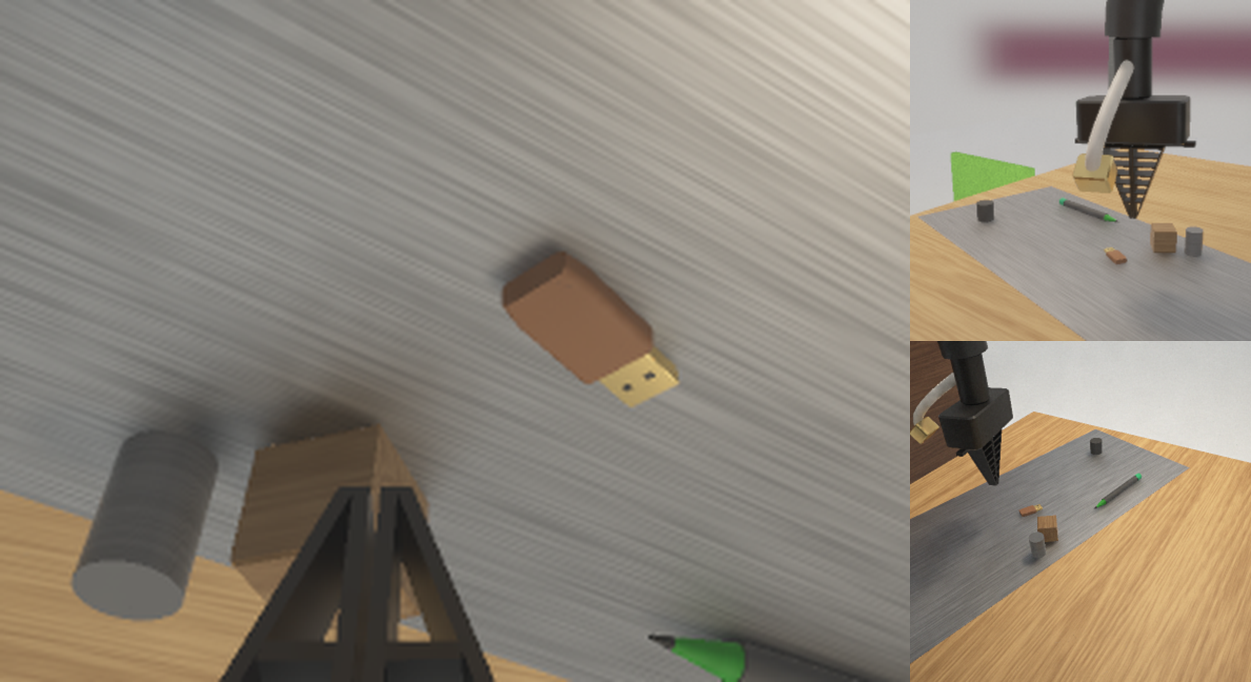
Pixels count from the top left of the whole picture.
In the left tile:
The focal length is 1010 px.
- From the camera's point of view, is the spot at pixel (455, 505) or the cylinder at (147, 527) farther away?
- the spot at pixel (455, 505)
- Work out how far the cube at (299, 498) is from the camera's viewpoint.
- approximately 21.4 cm
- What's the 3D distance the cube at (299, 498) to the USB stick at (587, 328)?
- approximately 7.1 cm
